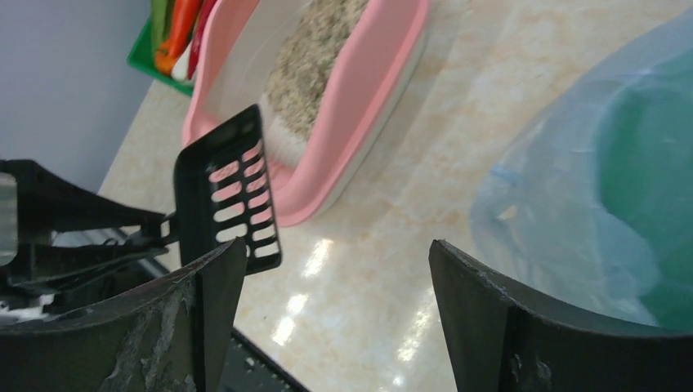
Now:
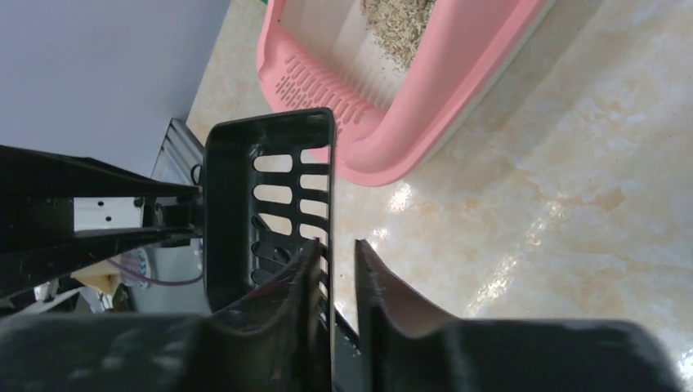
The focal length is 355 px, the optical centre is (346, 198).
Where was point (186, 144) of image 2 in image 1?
hidden
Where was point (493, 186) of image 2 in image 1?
[378, 220]
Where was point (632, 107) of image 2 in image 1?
[453, 158]
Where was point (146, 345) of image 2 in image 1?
on the gripper
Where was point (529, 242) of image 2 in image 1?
[408, 256]
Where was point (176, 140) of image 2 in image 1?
hidden
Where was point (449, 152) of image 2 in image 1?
[344, 200]
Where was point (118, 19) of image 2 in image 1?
[28, 104]
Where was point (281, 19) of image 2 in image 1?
[204, 105]
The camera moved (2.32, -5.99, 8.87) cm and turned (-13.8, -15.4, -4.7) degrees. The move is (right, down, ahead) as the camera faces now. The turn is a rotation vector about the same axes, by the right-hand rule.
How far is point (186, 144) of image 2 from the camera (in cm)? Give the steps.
In image 1: hidden, so can't triangulate
Estimated depth ≈ 71.3 cm
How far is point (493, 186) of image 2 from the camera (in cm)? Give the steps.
In image 1: (378, 220)
Lens distortion: small
With the camera's turn undone = (378, 220) rotated by (13.8, 15.4, 4.7) degrees = (482, 139)
Disparity in y = 139 − 186 = -47 px
Pixels from centre = 139 − 198 = -59 px
Depth = (focal length × move down − pixels from centre × move ahead) ÷ disparity = (355 × (-5.99) − (-59) × 8.87) ÷ (-47) = (-2126.45 − (-523.33)) ÷ (-47) = -1603.12 ÷ (-47) = 34.1 cm
